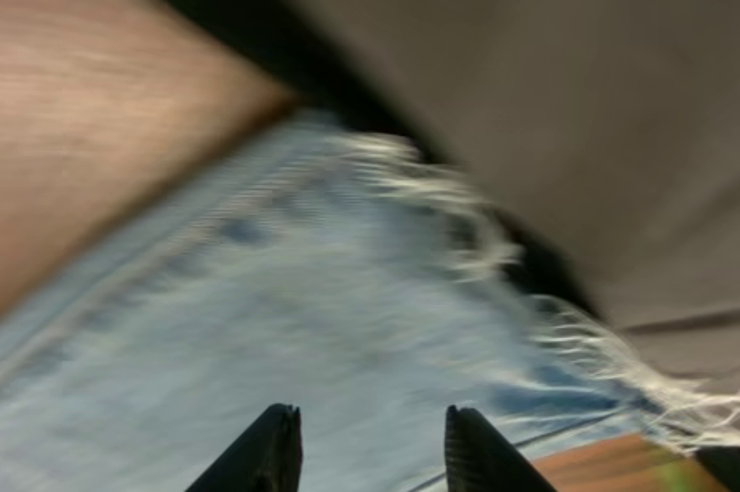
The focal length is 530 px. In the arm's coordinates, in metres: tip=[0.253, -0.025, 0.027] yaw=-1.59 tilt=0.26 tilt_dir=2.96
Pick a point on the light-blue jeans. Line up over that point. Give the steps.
Light-blue jeans: pixel (287, 287)
Where the gripper would land: (379, 282)
Offset right in the image ≈ -0.022 m
Offset up in the image ≈ -0.003 m
Image right, in the arm's axes = (cos(yaw), sin(yaw)) = (cos(-1.59), sin(-1.59)) = (-0.019, -1.000)
Image up, in the arm's axes = (-sin(yaw), cos(yaw)) = (1.000, -0.019)
Move = offset right · image right + offset up · image up = -0.022 · (-0.019, -1.000) + (-0.003) · (1.000, -0.019) = (-0.003, 0.022) m
Target = tip + move = (0.253, -0.025) + (-0.003, 0.022) = (0.250, -0.003) m
Distance to move = √((-0.003)² + 0.022²) = 0.022 m
Lined up before moving (within 0.02 m)? 0.022 ≥ 0.02, so no
